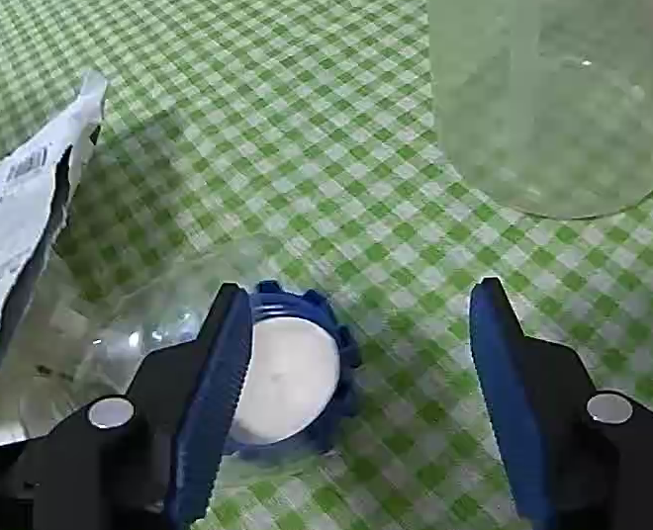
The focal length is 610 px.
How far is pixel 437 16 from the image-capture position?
191 mm

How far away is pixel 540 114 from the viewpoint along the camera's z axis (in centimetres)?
18.2

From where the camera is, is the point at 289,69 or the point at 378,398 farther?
the point at 289,69

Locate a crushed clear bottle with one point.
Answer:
(130,356)

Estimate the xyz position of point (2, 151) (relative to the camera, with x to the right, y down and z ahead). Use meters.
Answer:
(-0.172, -0.052, 0.287)

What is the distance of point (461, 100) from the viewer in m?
0.21

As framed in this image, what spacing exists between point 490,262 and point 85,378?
14.0 centimetres

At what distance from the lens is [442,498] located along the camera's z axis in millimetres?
164

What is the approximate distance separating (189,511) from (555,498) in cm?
4.7

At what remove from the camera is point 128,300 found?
0.22 m

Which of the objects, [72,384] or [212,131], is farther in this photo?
[212,131]

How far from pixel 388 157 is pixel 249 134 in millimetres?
64

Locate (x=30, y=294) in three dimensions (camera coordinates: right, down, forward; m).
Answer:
(-0.090, 0.012, 0.171)

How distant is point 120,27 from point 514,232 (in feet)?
0.88

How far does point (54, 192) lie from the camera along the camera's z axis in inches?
7.62

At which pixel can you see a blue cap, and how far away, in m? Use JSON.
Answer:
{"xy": [293, 376], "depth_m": 0.165}

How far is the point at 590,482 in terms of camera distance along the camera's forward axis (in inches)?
2.86

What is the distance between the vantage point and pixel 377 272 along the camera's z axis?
213mm

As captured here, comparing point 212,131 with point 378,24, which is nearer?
point 212,131
